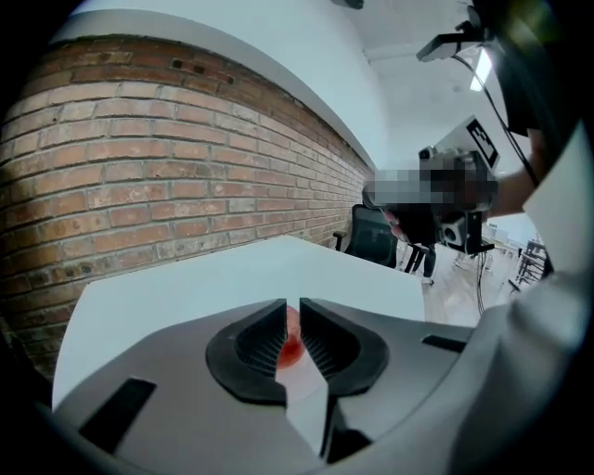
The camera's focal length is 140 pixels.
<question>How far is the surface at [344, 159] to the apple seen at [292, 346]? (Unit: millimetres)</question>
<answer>1247 mm.</answer>
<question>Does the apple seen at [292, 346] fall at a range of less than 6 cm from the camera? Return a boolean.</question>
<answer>False</answer>
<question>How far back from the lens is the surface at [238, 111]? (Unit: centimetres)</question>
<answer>36.4 cm.</answer>
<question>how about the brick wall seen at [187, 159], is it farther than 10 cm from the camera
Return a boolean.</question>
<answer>True</answer>
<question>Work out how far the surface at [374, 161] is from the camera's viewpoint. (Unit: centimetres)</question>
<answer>133.8 cm.</answer>
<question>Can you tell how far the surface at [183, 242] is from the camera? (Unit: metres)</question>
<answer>0.347 m.</answer>
